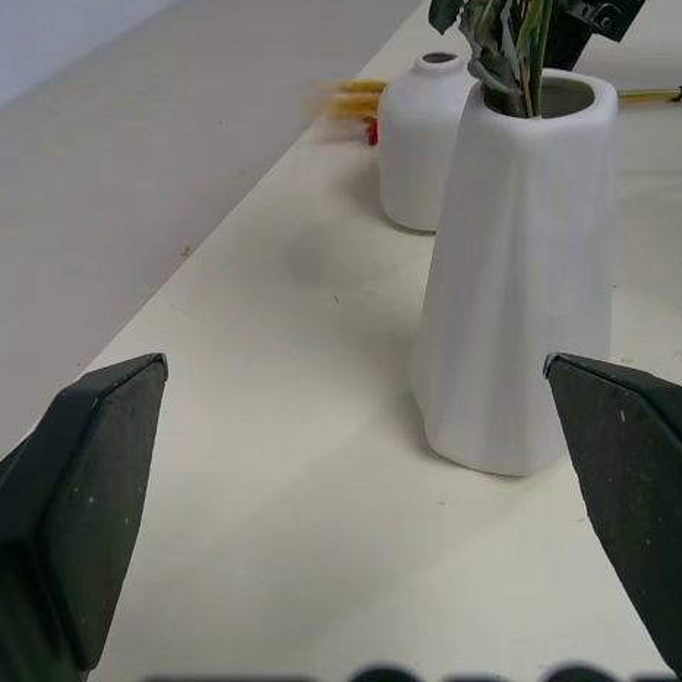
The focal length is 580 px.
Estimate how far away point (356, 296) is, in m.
0.318
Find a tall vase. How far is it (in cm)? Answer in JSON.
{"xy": [520, 287], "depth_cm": 17.1}
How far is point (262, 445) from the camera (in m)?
0.251
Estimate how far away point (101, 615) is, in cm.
7.1
